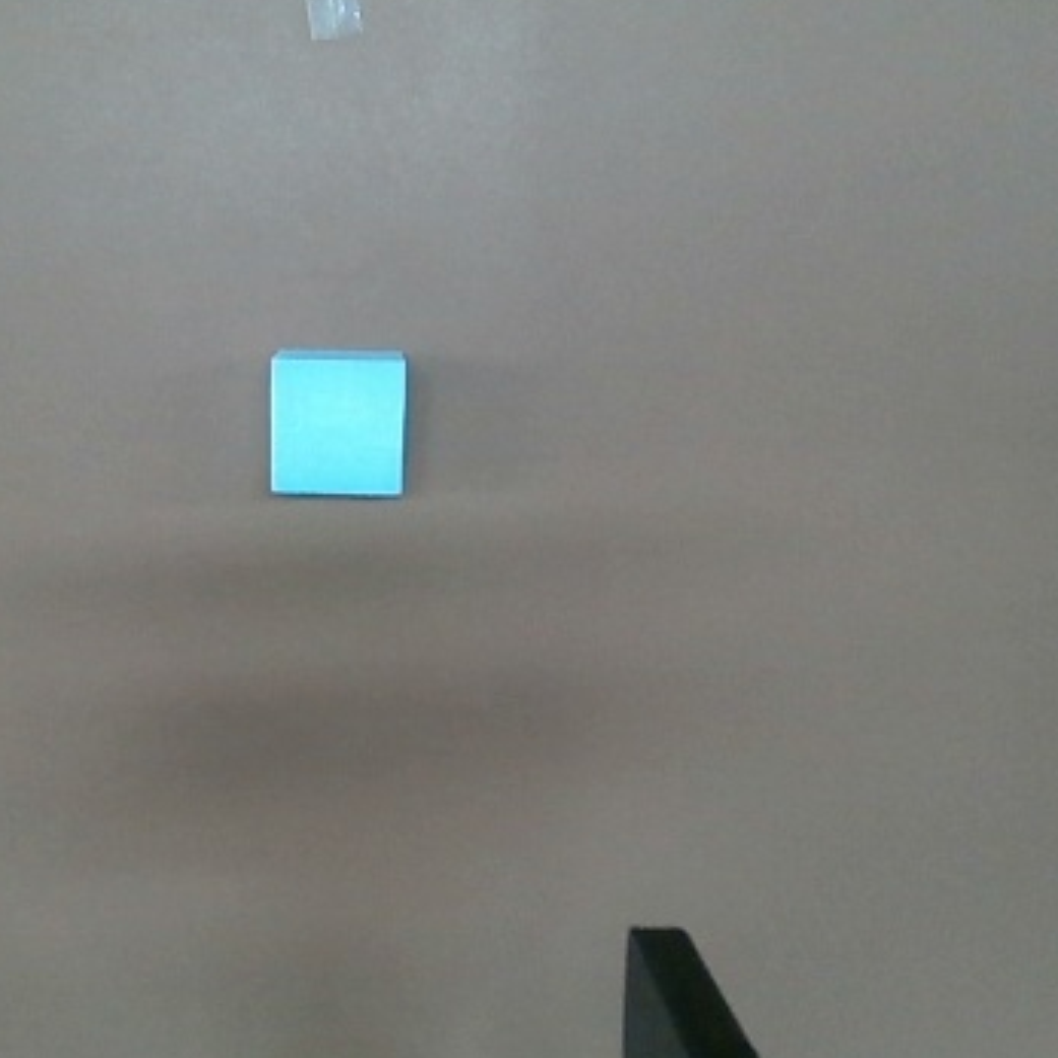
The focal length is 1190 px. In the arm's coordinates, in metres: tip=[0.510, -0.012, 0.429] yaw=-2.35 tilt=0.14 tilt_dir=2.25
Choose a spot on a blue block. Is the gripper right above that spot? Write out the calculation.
Blue block: pixel (339, 419)
Going straight down, the gripper lands at: (346, 453)
Error right in the image ~ -0.003 m
Error up in the image ~ 0.016 m
Image right, in the arm's axes = (cos(yaw), sin(yaw)) = (cos(-2.35), sin(-2.35)) = (-0.703, -0.711)
Image up, in the arm's axes = (-sin(yaw), cos(yaw)) = (0.711, -0.703)
Move = error right * image right + error up * image up = -0.003 * (-0.703, -0.711) + 0.016 * (0.711, -0.703) = (0.013, -0.009) m
Goal = tip + move = (0.510, -0.012) + (0.013, -0.009) = (0.523, -0.021) m
Length of the move = sqrt(0.013**2 + (-0.009)**2) = 0.016 m
Lined up (within 0.02 m)? 0.016 < 0.02, so yes
